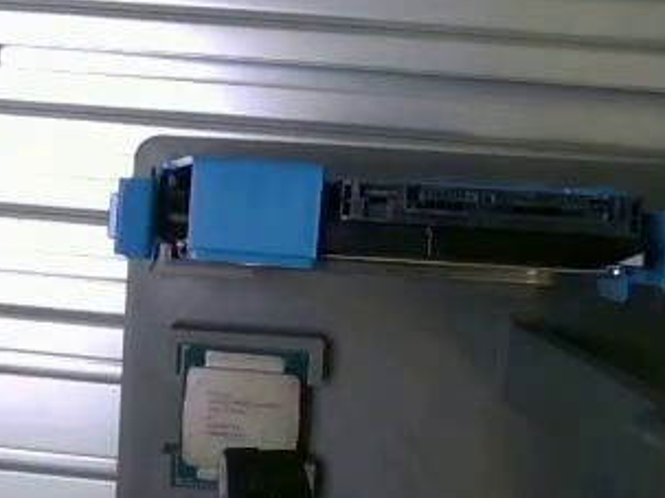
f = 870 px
The camera depth at pixel (145, 123) is 0.326 metres.
In camera coordinates, pixel (400, 334) has a depth of 0.334 metres.
The depth of pixel (615, 123) is 0.341 metres.
The distance from the camera to pixel (178, 402) comes out to 0.325 metres.
Measured from the camera, pixel (110, 299) is 0.329 metres away.
Seen from the camera, pixel (446, 150) lies at a depth of 0.337 metres.
The estimated distance from pixel (615, 123) to pixel (400, 334) is 0.112 metres.
Seen from the camera, pixel (224, 86) lies at a depth of 0.328 metres.
